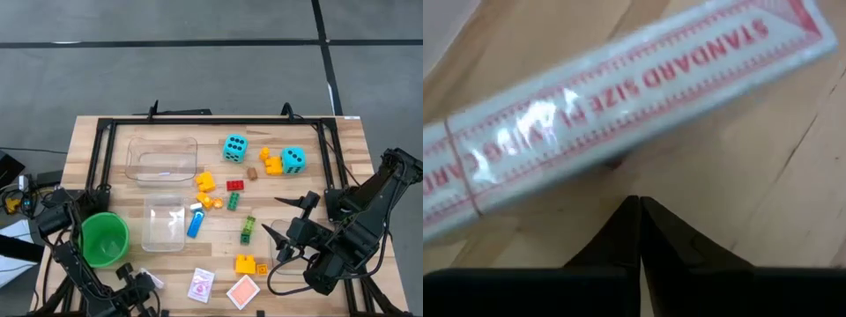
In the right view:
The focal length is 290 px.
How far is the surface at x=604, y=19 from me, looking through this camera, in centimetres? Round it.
12 centimetres
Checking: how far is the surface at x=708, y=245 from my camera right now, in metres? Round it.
0.07 metres
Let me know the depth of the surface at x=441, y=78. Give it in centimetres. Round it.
12 centimetres
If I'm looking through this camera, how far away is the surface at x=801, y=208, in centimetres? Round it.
12 centimetres
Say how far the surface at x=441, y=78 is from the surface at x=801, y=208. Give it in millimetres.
160 millimetres
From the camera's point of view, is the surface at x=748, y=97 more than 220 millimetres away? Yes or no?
no
